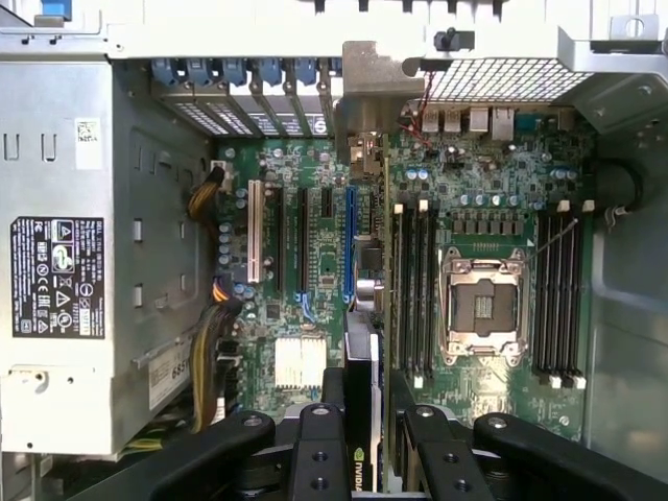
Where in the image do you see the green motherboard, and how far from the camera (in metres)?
[459, 209], 0.349 metres

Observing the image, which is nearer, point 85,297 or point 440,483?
point 440,483

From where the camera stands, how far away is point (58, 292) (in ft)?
0.710

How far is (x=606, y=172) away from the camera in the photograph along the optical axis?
1.085 ft

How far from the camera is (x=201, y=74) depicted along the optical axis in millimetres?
232

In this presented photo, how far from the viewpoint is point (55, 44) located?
206 mm

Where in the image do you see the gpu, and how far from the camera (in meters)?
[362,356], 0.137 meters

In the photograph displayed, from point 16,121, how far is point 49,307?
0.321ft

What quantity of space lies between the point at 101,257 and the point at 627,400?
0.368 meters

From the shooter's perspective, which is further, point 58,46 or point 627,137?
point 627,137

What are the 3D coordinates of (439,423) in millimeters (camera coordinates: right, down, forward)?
(28, 44, 108)

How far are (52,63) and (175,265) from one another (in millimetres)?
138

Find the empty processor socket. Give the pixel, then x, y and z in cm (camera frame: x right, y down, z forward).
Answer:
[487,305], at (13.1, 4.3, 35.2)

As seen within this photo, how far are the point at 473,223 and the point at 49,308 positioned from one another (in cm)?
30.1

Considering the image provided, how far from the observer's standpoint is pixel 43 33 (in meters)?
0.206

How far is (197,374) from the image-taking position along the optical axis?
11.16 inches

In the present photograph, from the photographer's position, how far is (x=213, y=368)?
286mm

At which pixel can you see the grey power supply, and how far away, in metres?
[95,262], 0.215 metres

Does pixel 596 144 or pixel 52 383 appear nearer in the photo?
pixel 52 383

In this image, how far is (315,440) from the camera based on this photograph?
95mm

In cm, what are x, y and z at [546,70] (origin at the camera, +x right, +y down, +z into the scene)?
(12.1, -10.5, 23.4)
